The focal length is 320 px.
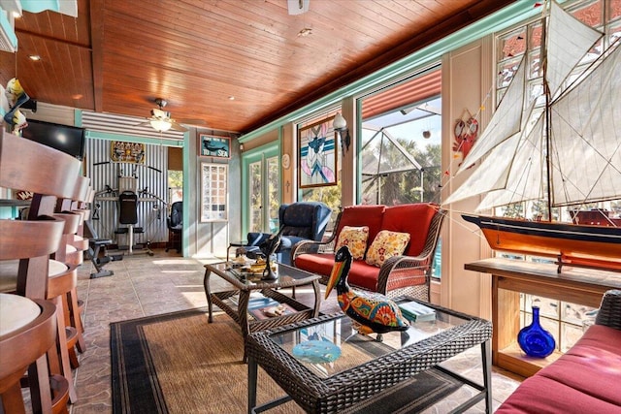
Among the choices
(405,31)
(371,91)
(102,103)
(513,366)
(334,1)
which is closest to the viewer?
(513,366)

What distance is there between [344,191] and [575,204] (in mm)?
2647

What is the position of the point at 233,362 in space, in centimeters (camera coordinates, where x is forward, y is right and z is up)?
(203, -49, -98)

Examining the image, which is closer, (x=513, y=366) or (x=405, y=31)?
(x=513, y=366)

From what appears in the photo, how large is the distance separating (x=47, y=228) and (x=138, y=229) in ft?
26.0

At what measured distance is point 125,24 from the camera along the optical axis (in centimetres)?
284

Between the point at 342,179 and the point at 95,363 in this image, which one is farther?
the point at 342,179

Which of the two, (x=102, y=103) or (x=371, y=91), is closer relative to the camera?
(x=371, y=91)

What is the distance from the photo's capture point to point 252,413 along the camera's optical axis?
51.2 inches

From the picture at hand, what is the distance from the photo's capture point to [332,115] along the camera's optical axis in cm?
456

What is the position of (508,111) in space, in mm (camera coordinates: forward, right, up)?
(1922, 1190, 570)

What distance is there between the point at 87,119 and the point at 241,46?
4.68 m

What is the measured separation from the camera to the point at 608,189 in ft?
5.26

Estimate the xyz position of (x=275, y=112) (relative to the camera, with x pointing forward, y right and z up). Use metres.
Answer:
(5.55, -0.61, 1.63)

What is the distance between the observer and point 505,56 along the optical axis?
2529mm

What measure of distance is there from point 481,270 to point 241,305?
153cm

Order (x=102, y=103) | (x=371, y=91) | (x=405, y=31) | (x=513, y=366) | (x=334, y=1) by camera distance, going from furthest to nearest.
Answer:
(x=102, y=103) → (x=371, y=91) → (x=405, y=31) → (x=334, y=1) → (x=513, y=366)

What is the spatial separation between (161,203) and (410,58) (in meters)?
7.75

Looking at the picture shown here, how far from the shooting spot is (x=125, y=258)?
6367 millimetres

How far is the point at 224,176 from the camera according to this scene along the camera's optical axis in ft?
22.8

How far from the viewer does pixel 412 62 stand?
10.4 ft

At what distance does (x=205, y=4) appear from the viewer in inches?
101

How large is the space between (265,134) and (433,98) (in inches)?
143
